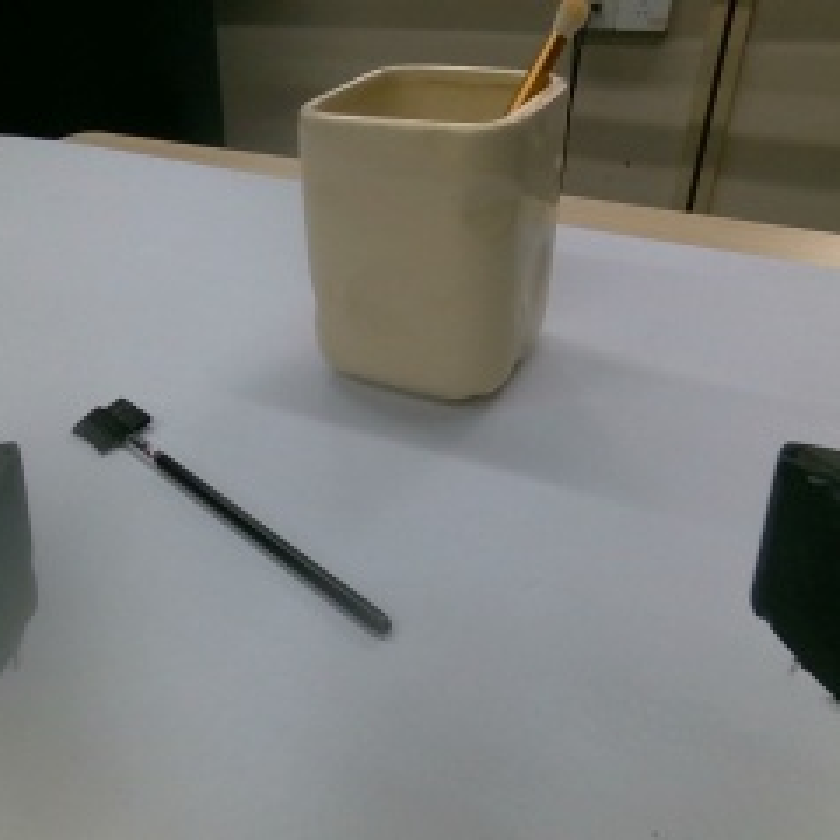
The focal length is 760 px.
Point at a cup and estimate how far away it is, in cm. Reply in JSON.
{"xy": [432, 222], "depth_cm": 25.8}
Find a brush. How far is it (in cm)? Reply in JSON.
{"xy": [232, 512], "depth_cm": 26.0}
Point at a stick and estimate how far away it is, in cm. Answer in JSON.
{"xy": [551, 54], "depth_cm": 28.0}
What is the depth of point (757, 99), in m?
1.30
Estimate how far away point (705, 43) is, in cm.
129.3
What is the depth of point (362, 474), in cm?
27.6
